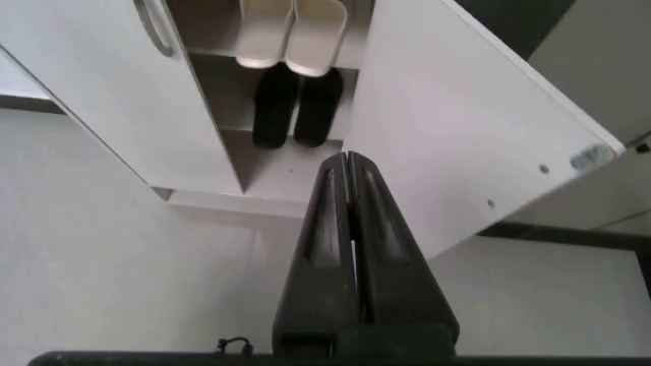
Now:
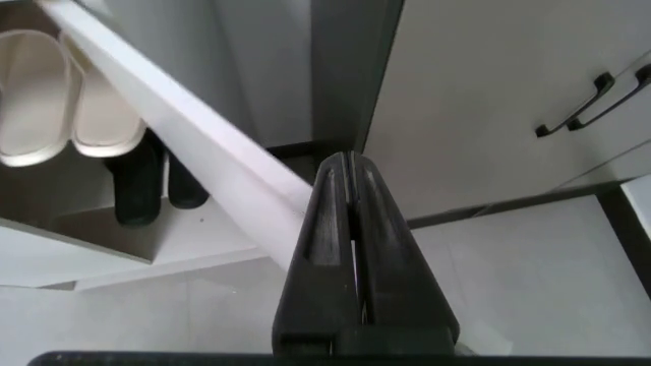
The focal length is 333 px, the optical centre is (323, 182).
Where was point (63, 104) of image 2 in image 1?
[282, 35]
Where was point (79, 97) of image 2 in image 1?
[290, 33]
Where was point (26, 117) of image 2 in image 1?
[257, 37]
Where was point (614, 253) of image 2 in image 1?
[643, 311]
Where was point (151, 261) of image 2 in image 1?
[244, 191]
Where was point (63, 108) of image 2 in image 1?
[282, 37]
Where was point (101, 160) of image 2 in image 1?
[246, 94]
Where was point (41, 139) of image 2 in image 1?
[265, 53]
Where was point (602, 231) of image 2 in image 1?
[635, 287]
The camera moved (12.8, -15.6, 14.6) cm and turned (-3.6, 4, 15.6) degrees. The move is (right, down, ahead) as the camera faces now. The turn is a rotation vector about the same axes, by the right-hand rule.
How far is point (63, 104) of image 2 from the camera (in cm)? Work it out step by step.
Same point in image 1: (282, 35)
Lens distortion: small
With the camera's turn undone = (282, 35) rotated by (3.6, -4, -15.6) degrees = (214, 28)
Shift in x = 214 - 63 = 151 px
Pixels from centre = 214 - 323 = -109 px
Depth = (focal length * move right - pixels from centre * move ahead) / shift = (333 * 12.8 - (-109) * 14.6) / 151 = (4262.4 - (-1591.4)) / 151 = 5853.8 / 151 = 38.8 cm
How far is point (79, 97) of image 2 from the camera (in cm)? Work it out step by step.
Same point in image 1: (290, 33)
Lens distortion: small
With the camera's turn undone = (290, 33) rotated by (3.6, -4, -15.6) degrees = (222, 24)
Shift in x = 222 - 79 = 143 px
Pixels from centre = 222 - 323 = -101 px
Depth = (focal length * move right - pixels from centre * move ahead) / shift = (333 * 12.8 - (-101) * 14.6) / 143 = (4262.4 - (-1474.6)) / 143 = 5737 / 143 = 40.1 cm
